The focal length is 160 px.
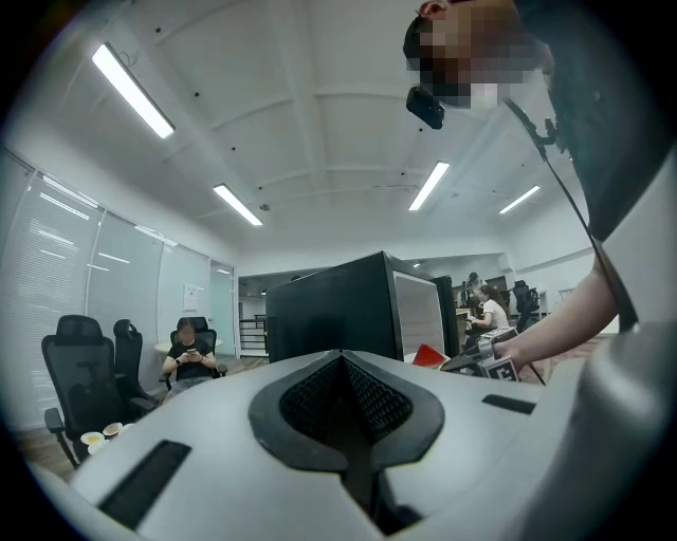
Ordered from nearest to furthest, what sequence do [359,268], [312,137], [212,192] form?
[359,268], [312,137], [212,192]

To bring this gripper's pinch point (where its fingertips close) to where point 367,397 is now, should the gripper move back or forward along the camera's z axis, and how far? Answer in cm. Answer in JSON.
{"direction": "back", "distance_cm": 3.3}

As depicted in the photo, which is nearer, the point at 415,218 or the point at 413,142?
the point at 413,142

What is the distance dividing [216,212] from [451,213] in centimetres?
590.8

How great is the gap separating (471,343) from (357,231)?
3257 mm

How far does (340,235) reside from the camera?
390.4 cm

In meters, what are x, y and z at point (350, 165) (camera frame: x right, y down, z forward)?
(0.237, -2.136, 2.787)

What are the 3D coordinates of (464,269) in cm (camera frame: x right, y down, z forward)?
(383.2, -12.3, 413.5)

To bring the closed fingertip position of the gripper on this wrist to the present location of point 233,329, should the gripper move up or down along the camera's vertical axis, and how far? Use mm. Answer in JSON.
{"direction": "down", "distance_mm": 1345}

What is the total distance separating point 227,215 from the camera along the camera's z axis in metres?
3.175

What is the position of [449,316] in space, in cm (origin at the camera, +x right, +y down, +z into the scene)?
(36.3, 14.0, 45.7)

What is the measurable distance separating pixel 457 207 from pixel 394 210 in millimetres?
1924

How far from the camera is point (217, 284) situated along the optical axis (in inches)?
125.50

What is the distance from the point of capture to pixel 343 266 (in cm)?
23.2

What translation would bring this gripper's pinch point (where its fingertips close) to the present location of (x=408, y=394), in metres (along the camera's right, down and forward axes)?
(0.022, -0.001, -0.054)

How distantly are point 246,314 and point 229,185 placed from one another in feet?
11.200

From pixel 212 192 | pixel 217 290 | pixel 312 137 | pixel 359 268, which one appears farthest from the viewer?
pixel 217 290

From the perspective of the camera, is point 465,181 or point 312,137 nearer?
point 312,137

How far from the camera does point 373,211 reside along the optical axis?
3.996 meters

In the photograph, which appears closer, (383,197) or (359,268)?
(359,268)

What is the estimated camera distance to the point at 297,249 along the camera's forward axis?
388.0 cm

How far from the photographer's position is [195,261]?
251.0 centimetres

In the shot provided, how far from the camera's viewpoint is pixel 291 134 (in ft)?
6.596

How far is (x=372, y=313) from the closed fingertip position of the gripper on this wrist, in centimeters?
9.0

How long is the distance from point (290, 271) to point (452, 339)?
370.3 centimetres

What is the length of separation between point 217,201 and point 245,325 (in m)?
3.260

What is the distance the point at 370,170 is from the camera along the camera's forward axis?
2.926 metres
